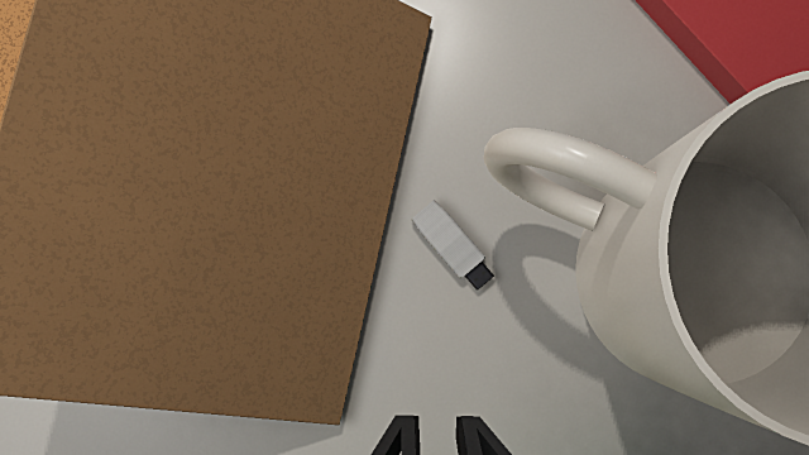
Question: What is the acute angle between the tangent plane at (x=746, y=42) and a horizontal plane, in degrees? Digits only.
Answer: 0

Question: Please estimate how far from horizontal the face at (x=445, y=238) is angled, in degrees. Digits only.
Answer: 0

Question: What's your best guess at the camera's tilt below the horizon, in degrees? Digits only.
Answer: 83

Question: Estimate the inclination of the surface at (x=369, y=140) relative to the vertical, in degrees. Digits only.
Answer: 53

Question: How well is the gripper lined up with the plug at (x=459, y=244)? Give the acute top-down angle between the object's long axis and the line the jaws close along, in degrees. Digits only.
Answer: 49

